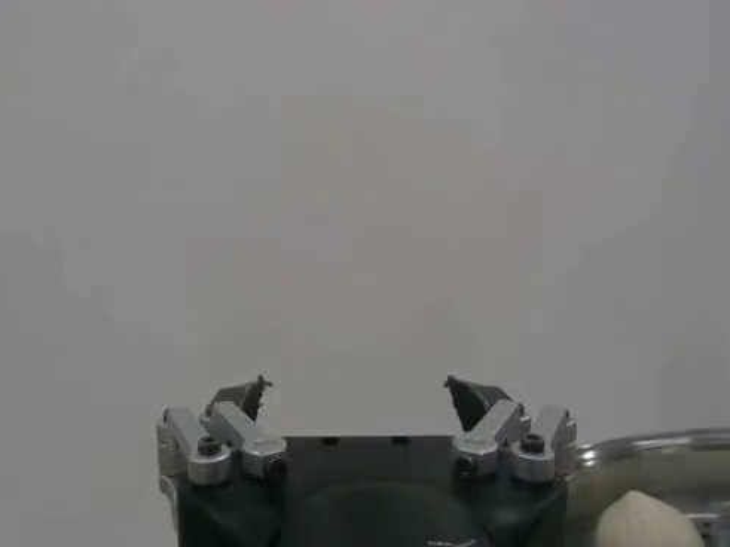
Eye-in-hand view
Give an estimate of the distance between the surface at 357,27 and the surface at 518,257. 32.8 cm.
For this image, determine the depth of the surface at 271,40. 56.1 cm.
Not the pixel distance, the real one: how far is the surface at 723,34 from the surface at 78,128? 76.4 cm.
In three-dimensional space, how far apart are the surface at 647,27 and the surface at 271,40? 45.6 cm.
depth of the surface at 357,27 56.6 cm.
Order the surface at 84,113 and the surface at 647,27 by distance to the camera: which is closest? The surface at 84,113.
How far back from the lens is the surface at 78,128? 53.4 cm.
